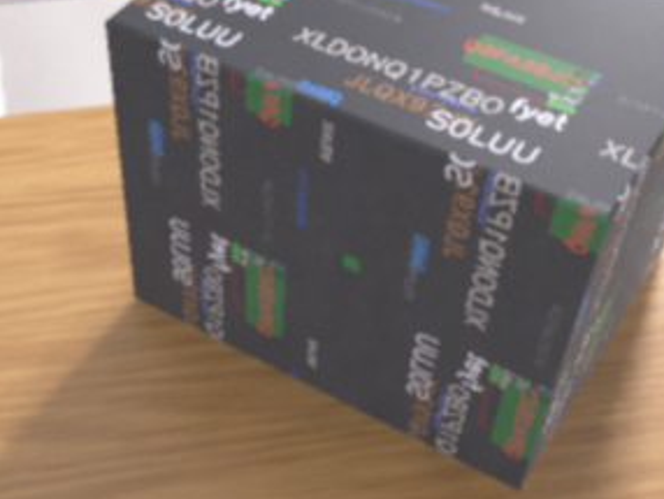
the box at 419,138 depth estimate (mm):
217
direct distance pixel 256,59–pixel 500,38 (mm):
49
pixel 630,407 z distance from camera (mm):
285
farther object (pixel 602,63 | pixel 68,1):
pixel 68,1
pixel 189,135 observed depth (mm):
248
measured depth of pixel 256,59 (mm):
232
pixel 500,38 distance to camera (mm):
240
pixel 168,152 to the box at 419,138 dist (mm):
64
